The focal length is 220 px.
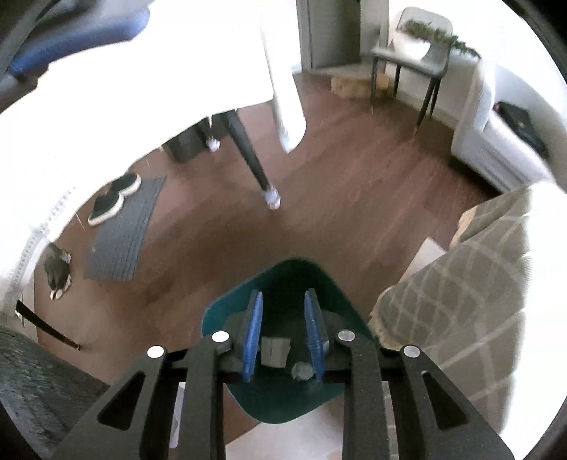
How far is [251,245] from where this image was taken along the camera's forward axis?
2.319 feet

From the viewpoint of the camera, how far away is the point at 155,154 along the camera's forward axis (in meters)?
1.110

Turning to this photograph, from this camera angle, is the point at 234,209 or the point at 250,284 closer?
the point at 250,284

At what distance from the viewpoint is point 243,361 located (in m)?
0.076

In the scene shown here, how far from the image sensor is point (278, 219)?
2.454 feet

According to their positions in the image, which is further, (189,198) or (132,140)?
(189,198)

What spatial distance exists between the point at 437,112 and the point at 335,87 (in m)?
0.765

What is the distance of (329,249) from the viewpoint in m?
0.671

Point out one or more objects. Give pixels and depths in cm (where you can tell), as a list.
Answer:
- grey checked table (471, 297)
- dark green bin (301, 283): 40.3 cm
- mat (124, 230): 80.6 cm

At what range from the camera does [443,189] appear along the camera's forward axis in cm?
74.6

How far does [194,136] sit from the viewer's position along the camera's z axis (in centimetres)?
92.2

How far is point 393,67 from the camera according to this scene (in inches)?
40.85

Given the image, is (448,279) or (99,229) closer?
(448,279)

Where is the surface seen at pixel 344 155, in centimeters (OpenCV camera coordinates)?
(27.4, -37.1, 89.4)

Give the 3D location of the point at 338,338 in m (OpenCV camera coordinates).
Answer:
(0.021, 0.038, 0.076)

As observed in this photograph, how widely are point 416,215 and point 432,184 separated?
0.225m

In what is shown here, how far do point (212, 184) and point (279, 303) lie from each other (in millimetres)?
632

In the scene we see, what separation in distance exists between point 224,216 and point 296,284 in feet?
1.552
